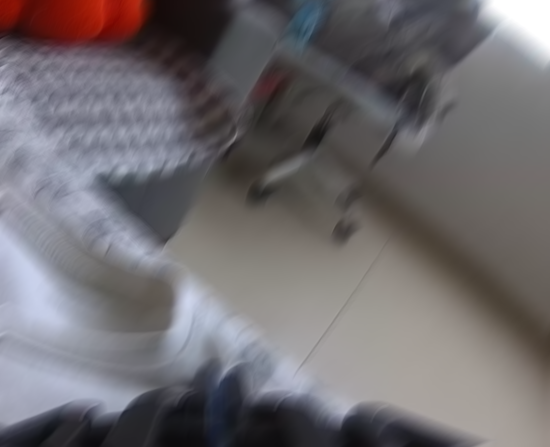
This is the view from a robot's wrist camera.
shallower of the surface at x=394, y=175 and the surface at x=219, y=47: surface at x=219, y=47
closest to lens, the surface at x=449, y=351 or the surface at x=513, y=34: surface at x=449, y=351
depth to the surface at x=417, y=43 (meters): 1.28
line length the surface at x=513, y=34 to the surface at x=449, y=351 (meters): 1.41
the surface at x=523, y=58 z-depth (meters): 1.63
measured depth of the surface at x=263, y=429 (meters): 0.09
